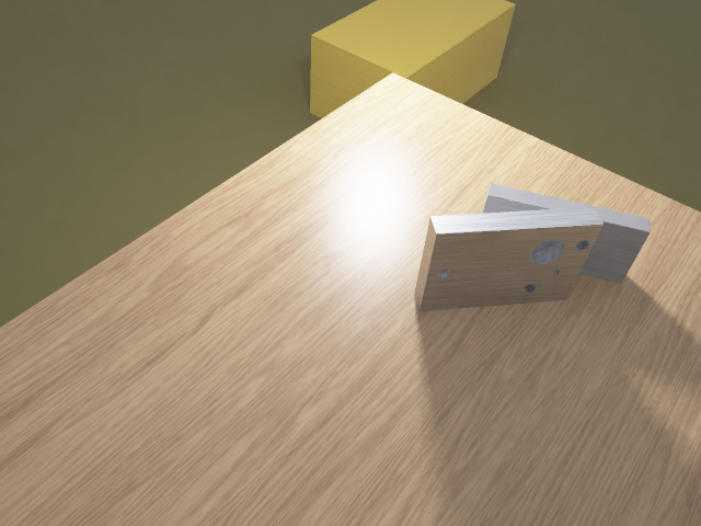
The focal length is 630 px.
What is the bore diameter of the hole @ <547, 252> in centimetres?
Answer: 3.9
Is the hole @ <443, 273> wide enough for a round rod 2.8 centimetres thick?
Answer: no
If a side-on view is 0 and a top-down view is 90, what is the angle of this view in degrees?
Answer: 47
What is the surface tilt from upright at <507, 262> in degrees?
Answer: 0
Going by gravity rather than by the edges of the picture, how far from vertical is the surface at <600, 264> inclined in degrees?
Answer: 0
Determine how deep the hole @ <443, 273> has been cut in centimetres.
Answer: 0.7
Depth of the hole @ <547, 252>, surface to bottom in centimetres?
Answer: 1.9
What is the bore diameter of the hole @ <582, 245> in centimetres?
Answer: 1.6
